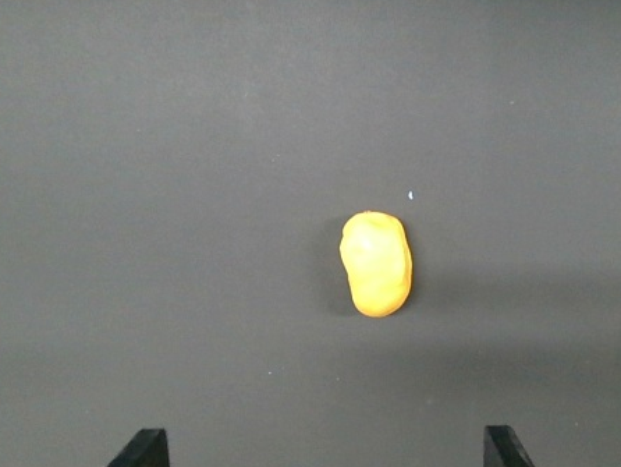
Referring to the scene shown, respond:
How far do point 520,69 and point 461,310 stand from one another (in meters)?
0.225

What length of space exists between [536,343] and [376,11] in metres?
0.339

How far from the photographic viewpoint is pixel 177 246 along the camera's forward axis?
52.6cm

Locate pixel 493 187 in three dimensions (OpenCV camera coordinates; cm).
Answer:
(16.8, -4.2, 48.2)

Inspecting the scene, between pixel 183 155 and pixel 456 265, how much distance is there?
0.273 m

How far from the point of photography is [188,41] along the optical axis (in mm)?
497

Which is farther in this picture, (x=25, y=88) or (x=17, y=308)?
(x=17, y=308)

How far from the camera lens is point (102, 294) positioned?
1.781 ft

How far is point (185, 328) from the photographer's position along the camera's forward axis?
53.8 centimetres

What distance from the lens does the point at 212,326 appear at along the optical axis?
0.534 metres

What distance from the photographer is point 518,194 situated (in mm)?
480

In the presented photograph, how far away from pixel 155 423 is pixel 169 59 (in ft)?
1.162

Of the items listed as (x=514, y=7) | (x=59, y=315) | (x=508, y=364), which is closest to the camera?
(x=514, y=7)

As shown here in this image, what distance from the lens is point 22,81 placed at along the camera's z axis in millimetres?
521

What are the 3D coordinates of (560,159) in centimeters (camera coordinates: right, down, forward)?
(22.6, -6.7, 47.1)

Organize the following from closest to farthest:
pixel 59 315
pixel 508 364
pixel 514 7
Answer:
pixel 514 7
pixel 508 364
pixel 59 315

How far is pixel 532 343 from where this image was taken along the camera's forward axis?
49.8 cm

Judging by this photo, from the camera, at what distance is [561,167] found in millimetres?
472

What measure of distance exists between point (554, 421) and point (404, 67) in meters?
0.370

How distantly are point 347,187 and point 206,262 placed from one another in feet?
0.499

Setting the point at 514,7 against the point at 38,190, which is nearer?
the point at 514,7

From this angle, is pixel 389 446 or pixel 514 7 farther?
pixel 389 446

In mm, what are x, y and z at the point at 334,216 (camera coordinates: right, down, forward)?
(24, -15, 505)
